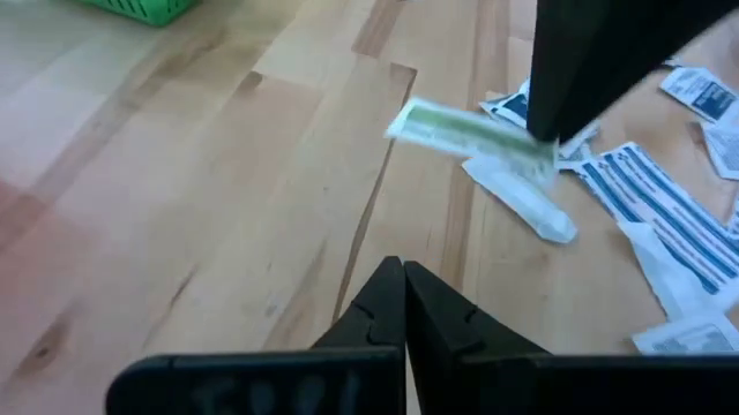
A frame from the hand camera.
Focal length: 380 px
Operator: How far from the camera would you say the point at [124, 57] is?
A: 0.090 m
B: 0.427 m
C: 0.196 m
Robot: C
Operator: From where this photo was taken, how far away is the point at [166, 129]?
A: 0.083 m
B: 0.172 m
Robot: B
Operator: Report the depth value at the point at [43, 19].
A: 0.363 m
B: 0.203 m
Robot: B
Operator: Depth to the point at [461, 176], please.
A: 0.107 m
B: 0.063 m
C: 0.037 m
D: 0.183 m
Robot: D
Operator: In this picture, how far from the camera is the point at [686, 210]?
A: 0.111 m
B: 0.193 m
Robot: B
Operator: Is distance camera to the point at [44, 89] smaller than 0.3 m?
A: No
B: Yes
Robot: B
